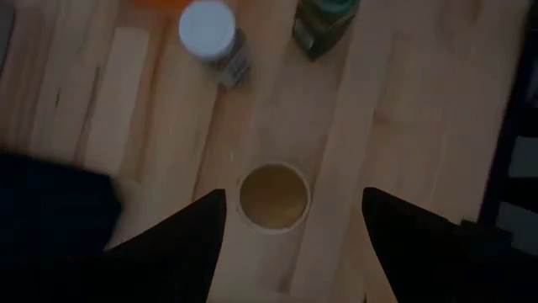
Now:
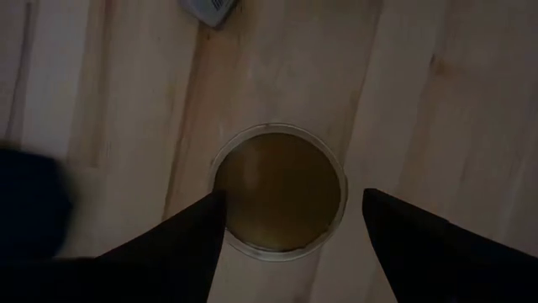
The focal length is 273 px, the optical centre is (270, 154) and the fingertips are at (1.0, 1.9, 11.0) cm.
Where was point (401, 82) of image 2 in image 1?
[354, 128]
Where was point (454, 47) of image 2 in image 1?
[388, 105]
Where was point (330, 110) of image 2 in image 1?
[306, 147]
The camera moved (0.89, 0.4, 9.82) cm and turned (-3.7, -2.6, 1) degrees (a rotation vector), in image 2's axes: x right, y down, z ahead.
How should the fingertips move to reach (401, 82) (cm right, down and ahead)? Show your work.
Match in image 1: (354, 128)
Lens distortion: small
Corrected for the turn = (354, 128) rotated by (3.7, 2.6, -1) degrees = (368, 108)
Shift in x = 368 - 401 = -33 px
Pixels from centre = 368 - 270 = 98 px
Depth = (focal length * move right - pixels from centre * move ahead) / shift = (273 * 0.89 - 98 * 9.82) / (-33) = (242.97 - 962.36) / (-33) = -719.39 / (-33) = 21.8 cm
Right of the camera = (x - centre x) * depth / focal length = (401 - 270) * 21.8 / 273 = 10.5 cm
Down from the camera = (y - centre y) * depth / focal length = (82 - 154) * 21.8 / 273 = -5.7 cm
Offset = (right, down, depth) - fingertips = (10.5, -5.7, 21.8) - (1.0, 1.9, 11.0) = (9.5, -7.6, 10.8) cm
Between the fingers? no
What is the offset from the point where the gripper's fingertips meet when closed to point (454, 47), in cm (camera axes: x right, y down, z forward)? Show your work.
Match in image 1: (388, 105)
Lens distortion: small
Corrected for the turn = (388, 105) rotated by (3.7, 2.6, -1) degrees = (404, 83)
Shift in x = 404 - 454 = -50 px
Pixels from centre = 404 - 270 = 134 px
Depth = (focal length * move right - pixels from centre * move ahead) / shift = (273 * 0.89 - 134 * 9.82) / (-50) = (242.97 - 1315.88) / (-50) = -1072.91 / (-50) = 21.5 cm
Right of the camera = (x - centre x) * depth / focal length = (454 - 270) * 21.5 / 273 = 14.5 cm
Down from the camera = (y - centre y) * depth / focal length = (47 - 154) * 21.5 / 273 = -8.4 cm
Offset = (right, down, depth) - fingertips = (14.5, -8.4, 21.5) - (1.0, 1.9, 11.0) = (13.5, -10.3, 10.5) cm
Between the fingers? no
